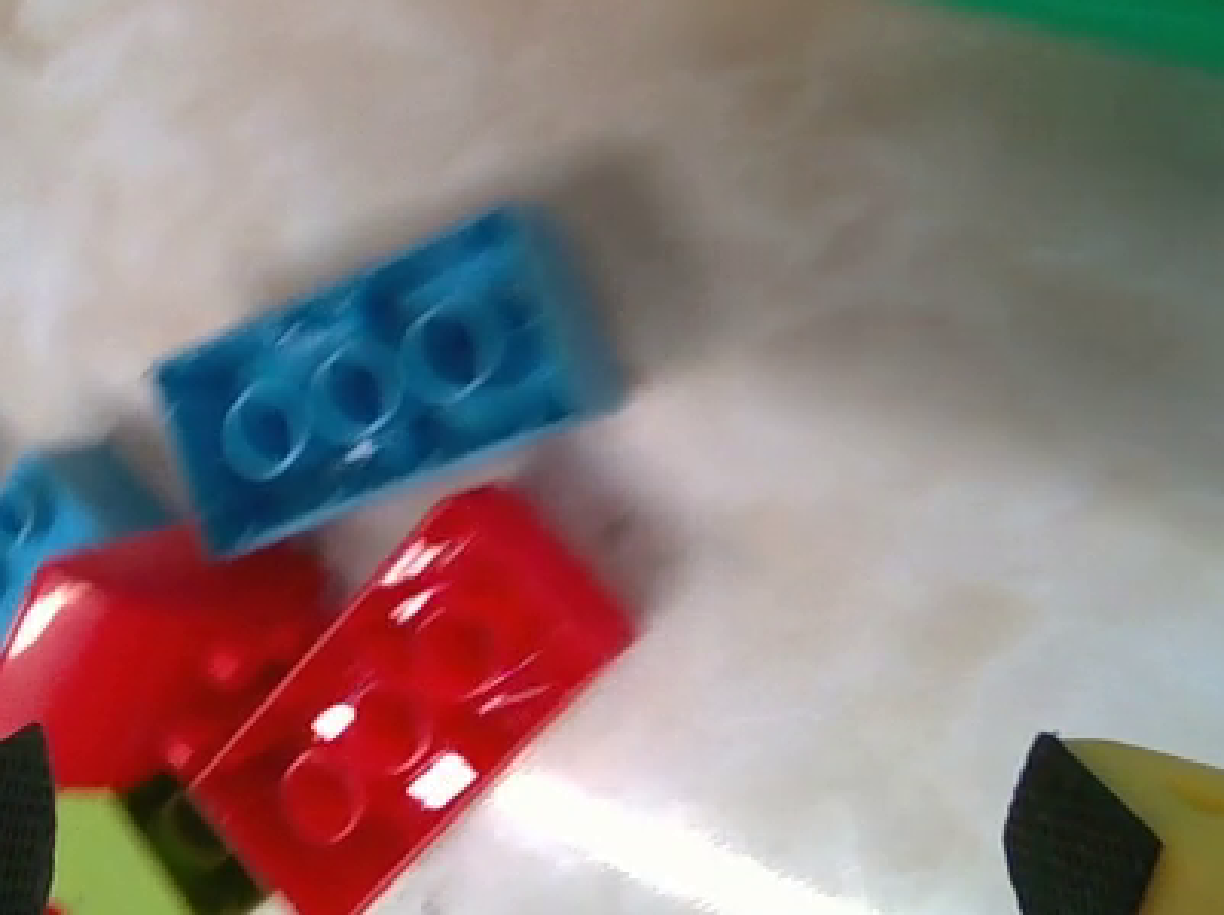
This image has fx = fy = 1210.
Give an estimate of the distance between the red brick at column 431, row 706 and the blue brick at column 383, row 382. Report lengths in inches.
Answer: My estimate is 1.8 in.
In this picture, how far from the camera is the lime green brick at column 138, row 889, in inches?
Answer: 6.9 in.
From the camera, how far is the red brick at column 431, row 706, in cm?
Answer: Somewhere near 16.7 cm.
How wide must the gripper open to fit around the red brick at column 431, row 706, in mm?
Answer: It's about 31 mm across.
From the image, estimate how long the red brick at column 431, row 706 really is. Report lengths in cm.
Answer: 6.7 cm end to end.
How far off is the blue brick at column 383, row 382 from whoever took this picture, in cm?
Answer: I'd estimate 16.9 cm.
